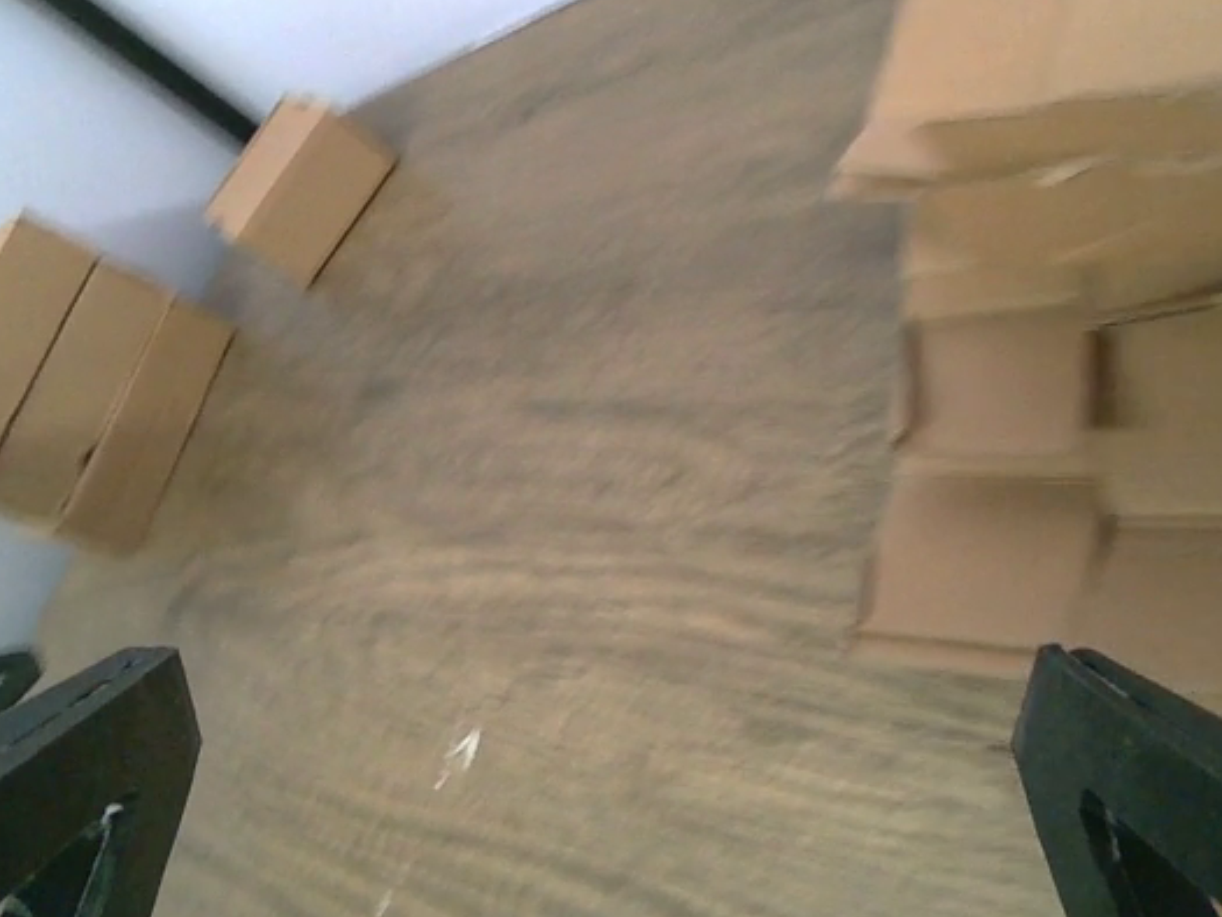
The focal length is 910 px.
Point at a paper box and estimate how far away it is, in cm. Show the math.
Pixel: (75, 394)
Opposite edges: (14, 512), (137, 275)
Span in pixels = sqrt((137 - 14)**2 + (512 - 275)**2) = 267 px
True span ~ 17.5 cm
Distance from the camera = focal length * true span / span in pixels = 910 * 17.5 / 267 = 59.6 cm
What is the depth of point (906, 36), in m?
0.309
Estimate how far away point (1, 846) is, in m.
0.071
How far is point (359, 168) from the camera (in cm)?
62.8
